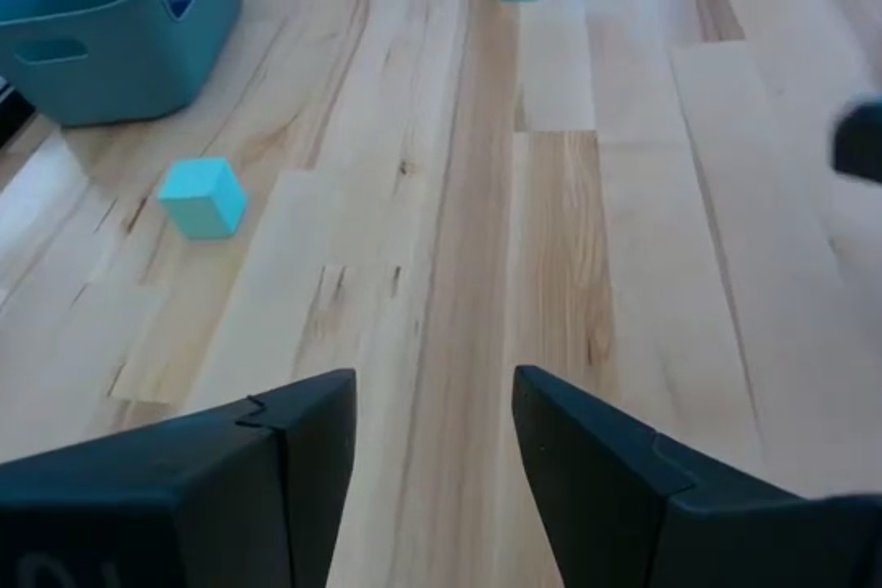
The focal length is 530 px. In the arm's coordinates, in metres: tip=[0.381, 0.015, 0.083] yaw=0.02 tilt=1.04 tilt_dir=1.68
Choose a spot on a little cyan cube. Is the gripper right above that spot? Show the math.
Little cyan cube: pixel (203, 198)
Going straight down, the gripper lands at: (456, 525)
Offset right in the image ≈ -0.110 m
Offset up in the image ≈ 0.149 m
Image right, in the arm's axes = (cos(yaw), sin(yaw)) = (cos(0.02), sin(0.02)) = (1.000, 0.020)
Image up, in the arm's axes = (-sin(yaw), cos(yaw)) = (-0.020, 1.000)
Move = offset right × image right + offset up × image up = -0.110 × (1.000, 0.020) + 0.149 × (-0.020, 1.000) = (-0.113, 0.147) m
Target = tip + move = (0.381, 0.015) + (-0.113, 0.147) = (0.268, 0.162) m
Length of the move = √((-0.113)² + 0.147²) = 0.185 m
Lined up (within 0.02 m)? 0.185 ≥ 0.02, so no
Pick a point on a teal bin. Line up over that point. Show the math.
Teal bin: pixel (105, 59)
Going straight down, the gripper lands at: (456, 525)
Offset right in the image ≈ -0.188 m
Offset up in the image ≈ 0.262 m
Image right, in the arm's axes = (cos(yaw), sin(yaw)) = (cos(0.02), sin(0.02)) = (1.000, 0.020)
Image up, in the arm's axes = (-sin(yaw), cos(yaw)) = (-0.020, 1.000)
Move = offset right × image right + offset up × image up = -0.188 × (1.000, 0.020) + 0.262 × (-0.020, 1.000) = (-0.193, 0.258) m
Target = tip + move = (0.381, 0.015) + (-0.193, 0.258) = (0.188, 0.273) m
Length of the move = √((-0.193)² + 0.258²) = 0.322 m
Already lined up (within 0.02 m)? 0.322 ≥ 0.02, so no
